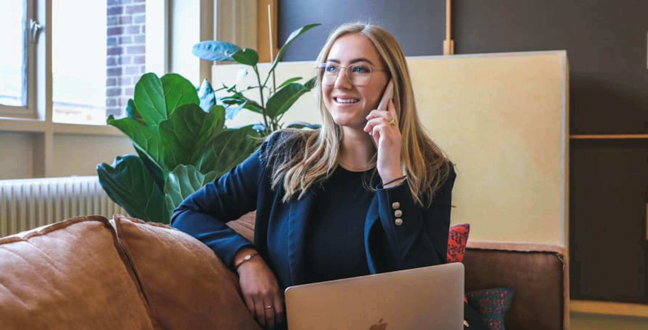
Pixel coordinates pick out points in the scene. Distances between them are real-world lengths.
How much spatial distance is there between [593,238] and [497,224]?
1.41 metres

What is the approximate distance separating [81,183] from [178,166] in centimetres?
134

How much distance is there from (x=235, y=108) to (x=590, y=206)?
2656 millimetres

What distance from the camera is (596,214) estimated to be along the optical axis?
4160 millimetres

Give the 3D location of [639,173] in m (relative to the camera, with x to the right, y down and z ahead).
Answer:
(2.05, 0.06, 4.07)

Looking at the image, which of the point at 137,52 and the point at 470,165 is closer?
the point at 470,165

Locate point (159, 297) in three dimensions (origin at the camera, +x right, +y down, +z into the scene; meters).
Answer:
(-0.29, 0.23, 1.10)

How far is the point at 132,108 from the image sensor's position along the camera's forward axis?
94.0 inches

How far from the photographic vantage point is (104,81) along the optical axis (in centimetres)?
403

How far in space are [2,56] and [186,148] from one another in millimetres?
1467

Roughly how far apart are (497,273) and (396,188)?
750 millimetres

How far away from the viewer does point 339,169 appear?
1628 mm

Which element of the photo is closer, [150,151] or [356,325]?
[356,325]

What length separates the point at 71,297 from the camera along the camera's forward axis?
0.89 m

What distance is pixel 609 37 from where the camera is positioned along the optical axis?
412 cm

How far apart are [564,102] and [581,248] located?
5.30ft

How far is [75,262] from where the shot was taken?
0.95m

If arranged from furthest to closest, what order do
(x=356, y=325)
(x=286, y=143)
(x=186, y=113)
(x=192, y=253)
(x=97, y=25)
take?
(x=97, y=25) → (x=186, y=113) → (x=286, y=143) → (x=192, y=253) → (x=356, y=325)

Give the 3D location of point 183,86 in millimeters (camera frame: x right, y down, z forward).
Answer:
(-525, -292, 2328)

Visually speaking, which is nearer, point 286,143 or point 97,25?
point 286,143

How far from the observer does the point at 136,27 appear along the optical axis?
4277mm

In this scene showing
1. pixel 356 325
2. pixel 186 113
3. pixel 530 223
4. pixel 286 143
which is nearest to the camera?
pixel 356 325

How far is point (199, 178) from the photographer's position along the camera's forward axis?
2092 mm
